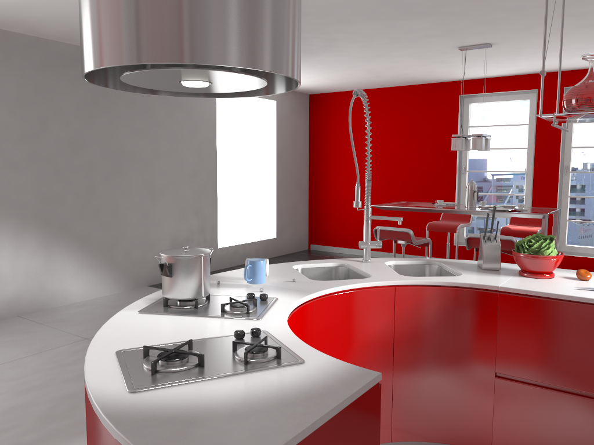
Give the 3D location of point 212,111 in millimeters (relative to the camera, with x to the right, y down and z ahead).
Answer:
(-1104, -1452, 6726)

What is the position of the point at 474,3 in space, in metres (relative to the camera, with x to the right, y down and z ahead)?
(1.30, -1.61, 3.78)

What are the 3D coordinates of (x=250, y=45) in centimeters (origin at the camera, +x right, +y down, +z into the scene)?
(-12, -45, 131)

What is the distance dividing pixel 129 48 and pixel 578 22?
4.25 metres

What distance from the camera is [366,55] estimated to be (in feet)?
18.2

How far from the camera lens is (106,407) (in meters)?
1.11

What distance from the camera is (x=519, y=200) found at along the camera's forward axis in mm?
6907

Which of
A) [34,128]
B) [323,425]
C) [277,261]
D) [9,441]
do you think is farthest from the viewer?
[277,261]

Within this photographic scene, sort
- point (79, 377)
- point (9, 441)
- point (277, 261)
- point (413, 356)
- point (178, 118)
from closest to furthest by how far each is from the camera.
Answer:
1. point (413, 356)
2. point (9, 441)
3. point (79, 377)
4. point (178, 118)
5. point (277, 261)

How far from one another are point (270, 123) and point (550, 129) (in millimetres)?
3907

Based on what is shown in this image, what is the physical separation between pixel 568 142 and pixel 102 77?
6352mm

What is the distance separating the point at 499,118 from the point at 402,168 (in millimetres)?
1496

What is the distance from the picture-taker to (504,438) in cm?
232

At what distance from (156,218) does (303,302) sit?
14.4ft

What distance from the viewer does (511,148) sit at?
22.6 feet

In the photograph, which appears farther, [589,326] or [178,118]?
[178,118]

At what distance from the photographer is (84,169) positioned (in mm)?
5288

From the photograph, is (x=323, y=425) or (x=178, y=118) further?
(x=178, y=118)

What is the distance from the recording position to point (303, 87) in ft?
25.5

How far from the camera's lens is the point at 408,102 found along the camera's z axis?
24.8ft

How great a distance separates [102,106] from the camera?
5410 mm

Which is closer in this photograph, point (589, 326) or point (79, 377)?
point (589, 326)

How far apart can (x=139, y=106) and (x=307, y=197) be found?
359cm
